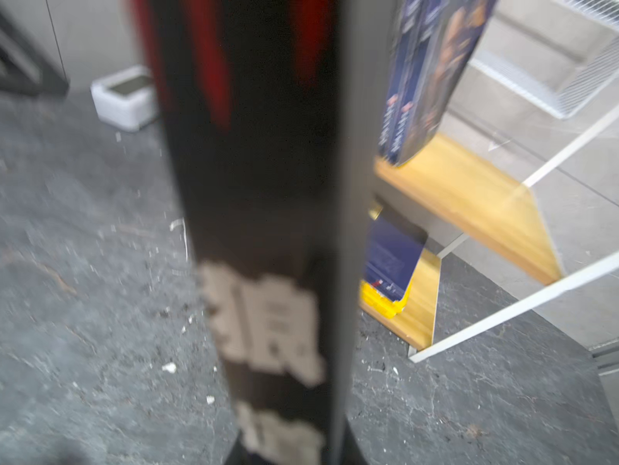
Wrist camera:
What's the camera depth reading for the surface at (x=312, y=371), in centimetres? Format: JSON
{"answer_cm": 5.1}
Range to the surface at (x=399, y=54), in centimetres? Format: JSON
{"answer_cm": 21.1}
Less than 20 centimeters from the camera: is that where the surface at (x=223, y=425) is? Format: JSON
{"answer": false}
What depth would a depth sensor at the camera report for the surface at (x=425, y=341), in centimetres? Format: JSON
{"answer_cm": 37.1}
What's the distance between the surface at (x=22, y=352) and the surface at (x=399, y=54), in centimetres? Format: JSON
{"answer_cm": 41.3}
What's the camera's distance to the surface at (x=22, y=352), in centimetres? Format: JSON
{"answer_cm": 23.0}
Which is farther away in this picture, the surface at (x=149, y=327) or the surface at (x=93, y=27)? Format: JSON
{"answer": "surface at (x=93, y=27)"}
Measure the surface at (x=149, y=327) to the surface at (x=223, y=425), straight line. (in centimetres) Format: JSON
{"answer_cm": 12.6}
